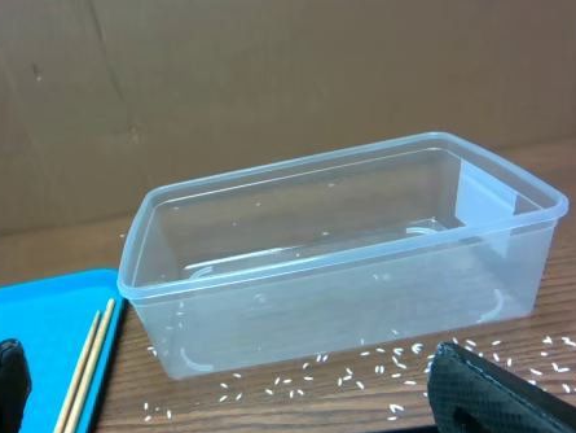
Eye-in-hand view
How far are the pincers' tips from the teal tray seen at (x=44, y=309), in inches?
16.7 inches
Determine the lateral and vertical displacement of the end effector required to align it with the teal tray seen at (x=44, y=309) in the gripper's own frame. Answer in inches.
8.0 inches left, then 8.7 inches down
